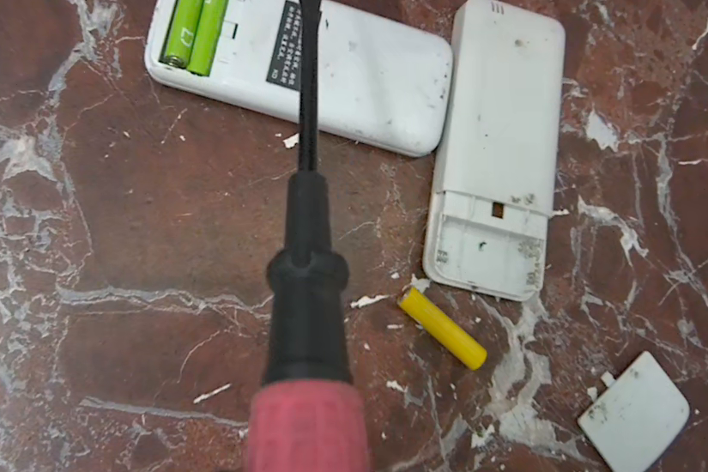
If a visual-servo error is the long remote at x=356, y=86's pixel position minus the empty remote at x=498, y=114's, does the x part of that error point right or left?
Answer: left
Which side of the long remote at x=356, y=86 needs a block so the empty remote at x=498, y=114 can't slide sideways into it, left or right, from the camera's view?
Answer: right
